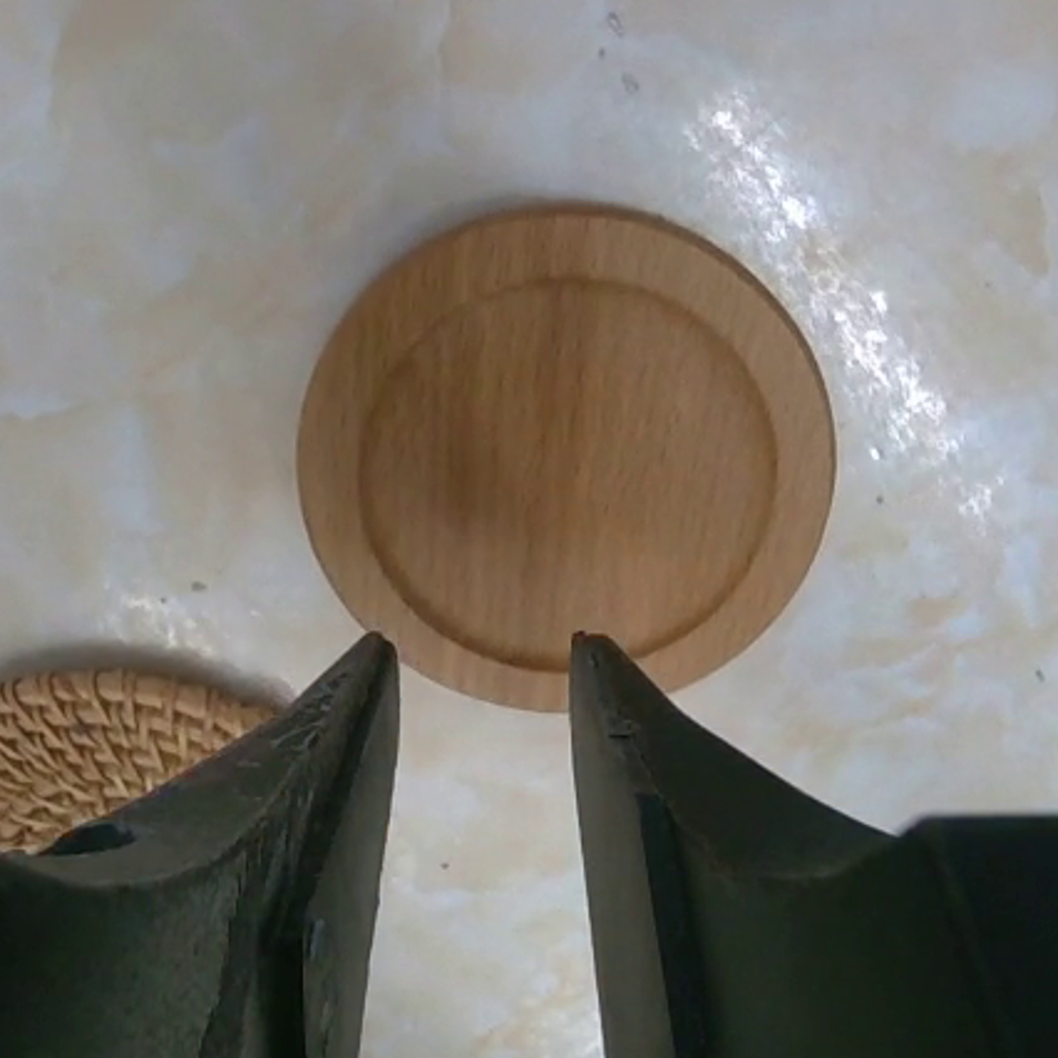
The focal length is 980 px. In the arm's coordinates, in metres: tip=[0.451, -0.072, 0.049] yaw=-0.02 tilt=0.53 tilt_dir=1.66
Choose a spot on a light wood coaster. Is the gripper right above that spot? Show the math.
Light wood coaster: pixel (567, 450)
Spot straight below the gripper: (494, 594)
Gap right in the image: about 0.011 m
Gap up in the image: about 0.026 m
Image right, in the arm's axes = (cos(yaw), sin(yaw)) = (cos(-0.02), sin(-0.02)) = (1.000, -0.020)
Image up, in the arm's axes = (-sin(yaw), cos(yaw)) = (0.020, 1.000)
Move = gap right * image right + gap up * image up = 0.011 * (1.000, -0.020) + 0.026 * (0.020, 1.000) = (0.012, 0.026) m
Target = tip + move = (0.451, -0.072) + (0.012, 0.026) = (0.463, -0.046) m
Length of the move = sqrt(0.012^2 + 0.026^2) = 0.029 m
Lined up (within 0.02 m)? 0.029 >= 0.02, so no
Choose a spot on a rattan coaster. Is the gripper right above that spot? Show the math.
Rattan coaster: pixel (63, 731)
Spot straight below the gripper: (494, 594)
Gap right in the image: about -0.083 m
Gap up in the image: about -0.032 m
Image right, in the arm's axes = (cos(yaw), sin(yaw)) = (cos(-0.02), sin(-0.02)) = (1.000, -0.020)
Image up, in the arm's axes = (-sin(yaw), cos(yaw)) = (0.020, 1.000)
Move = gap right * image right + gap up * image up = -0.083 * (1.000, -0.020) + (-0.032) * (0.020, 1.000) = (-0.084, -0.030) m
Target = tip + move = (0.451, -0.072) + (-0.084, -0.030) = (0.367, -0.102) m
Length of the move = sqrt((-0.084)^2 + (-0.030)^2) = 0.089 m
Lined up (within 0.02 m)? 0.089 >= 0.02, so no
